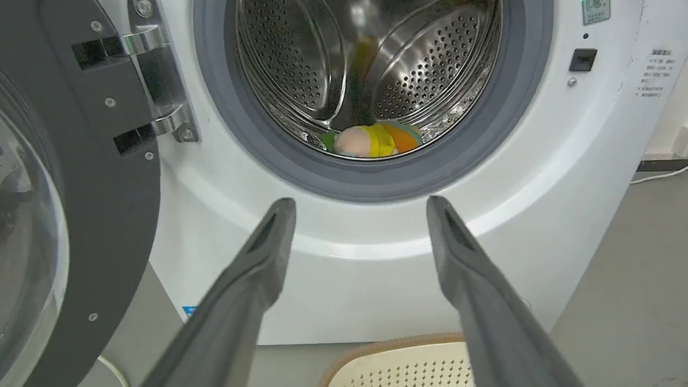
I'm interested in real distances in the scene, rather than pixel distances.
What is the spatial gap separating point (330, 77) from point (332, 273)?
0.428 meters

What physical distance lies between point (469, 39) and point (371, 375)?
2.067 feet

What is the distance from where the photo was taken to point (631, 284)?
641mm

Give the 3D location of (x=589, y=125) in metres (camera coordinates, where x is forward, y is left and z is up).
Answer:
(0.333, -0.265, 0.074)

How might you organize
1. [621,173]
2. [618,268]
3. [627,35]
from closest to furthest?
[627,35], [621,173], [618,268]

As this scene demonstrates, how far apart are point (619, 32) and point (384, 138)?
34.3 centimetres

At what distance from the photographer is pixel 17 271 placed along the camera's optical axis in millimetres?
241

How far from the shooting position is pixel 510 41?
0.321 meters

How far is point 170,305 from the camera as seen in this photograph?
669 mm

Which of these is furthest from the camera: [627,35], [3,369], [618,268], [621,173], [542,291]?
[618,268]

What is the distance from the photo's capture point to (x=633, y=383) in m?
0.491

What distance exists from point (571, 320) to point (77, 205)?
0.757 metres

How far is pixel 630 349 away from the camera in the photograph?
0.536 meters

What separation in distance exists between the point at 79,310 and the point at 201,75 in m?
0.242

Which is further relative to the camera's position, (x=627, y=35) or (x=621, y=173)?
(x=621, y=173)

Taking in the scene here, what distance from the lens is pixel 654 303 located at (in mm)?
601

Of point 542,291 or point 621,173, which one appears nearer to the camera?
point 621,173

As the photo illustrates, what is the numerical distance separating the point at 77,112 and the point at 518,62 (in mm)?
390

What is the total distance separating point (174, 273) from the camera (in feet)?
1.556

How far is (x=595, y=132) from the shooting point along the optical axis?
0.328 meters

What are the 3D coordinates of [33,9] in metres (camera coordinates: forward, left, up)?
(0.222, 0.210, 0.125)

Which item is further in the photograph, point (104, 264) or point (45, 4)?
point (104, 264)

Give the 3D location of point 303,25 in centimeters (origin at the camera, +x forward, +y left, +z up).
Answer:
(65.0, 8.2, 33.5)
